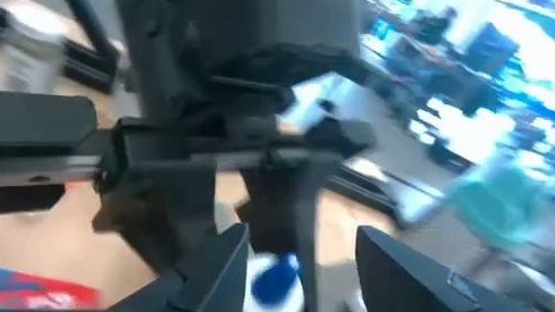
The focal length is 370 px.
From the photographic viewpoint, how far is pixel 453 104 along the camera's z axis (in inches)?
171.10

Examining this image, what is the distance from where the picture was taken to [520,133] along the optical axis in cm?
420.8

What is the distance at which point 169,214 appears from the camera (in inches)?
4.95

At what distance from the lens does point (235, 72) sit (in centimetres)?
14.8

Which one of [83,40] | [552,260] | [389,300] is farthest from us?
[552,260]

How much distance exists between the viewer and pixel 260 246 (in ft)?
0.599

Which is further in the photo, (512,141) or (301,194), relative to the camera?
(512,141)

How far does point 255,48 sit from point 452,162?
461.1 cm

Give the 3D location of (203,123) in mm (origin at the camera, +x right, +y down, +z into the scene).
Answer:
(-32, -14, 158)

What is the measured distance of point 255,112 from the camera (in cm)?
16.9

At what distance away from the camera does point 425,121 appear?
173.40 inches

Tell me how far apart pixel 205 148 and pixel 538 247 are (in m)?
4.326

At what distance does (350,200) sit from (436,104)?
414.6 cm

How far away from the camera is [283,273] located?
0.427 ft

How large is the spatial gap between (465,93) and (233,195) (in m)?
4.456

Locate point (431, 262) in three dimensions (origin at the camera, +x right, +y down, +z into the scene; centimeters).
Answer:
(3.3, 2.3, 7.7)

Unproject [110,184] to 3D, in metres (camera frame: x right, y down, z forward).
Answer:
(-0.057, 0.010, 0.125)

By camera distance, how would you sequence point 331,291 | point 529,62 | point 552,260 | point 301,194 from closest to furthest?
point 301,194, point 331,291, point 552,260, point 529,62

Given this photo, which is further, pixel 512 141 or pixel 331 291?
pixel 512 141

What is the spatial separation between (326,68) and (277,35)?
32 millimetres

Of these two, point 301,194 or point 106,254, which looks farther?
point 106,254

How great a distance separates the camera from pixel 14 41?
1.228 feet

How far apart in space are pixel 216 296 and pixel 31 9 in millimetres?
441
